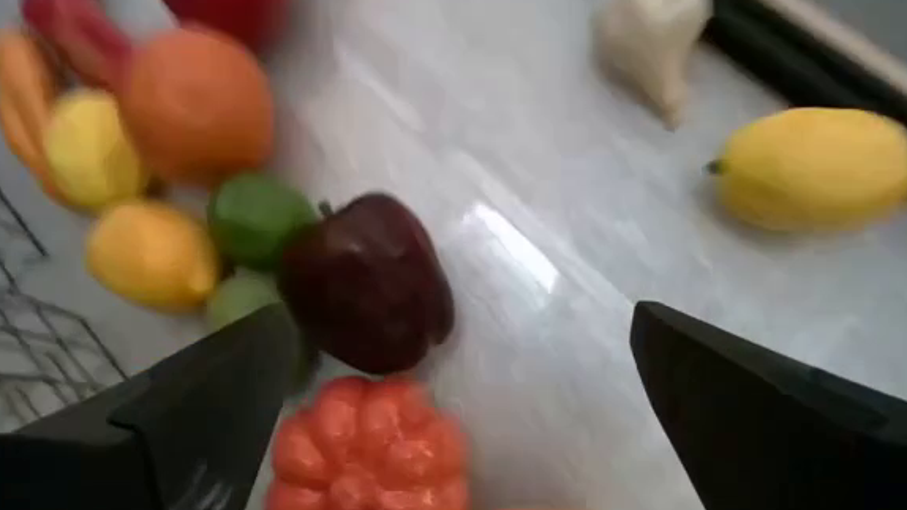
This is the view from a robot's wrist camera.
From the camera's view, would pushing the dark maroon fruit at (364, 281) on its left side make it slide toward the whitish garlic bulb?
yes
Which direction, left or right, do you sweep the lemon to get it closer to the gripper, as the camera sees it?
left
In a selfie-style mirrored version of this photo, is the lemon on the right side?
no
If the ribbed orange pumpkin and the whitish garlic bulb were both pushed rightward across the camera's view, which of the whitish garlic bulb or the ribbed orange pumpkin would be in the lead?
the whitish garlic bulb
Reading the image from its top edge downward, does the whitish garlic bulb come after the ribbed orange pumpkin?
no
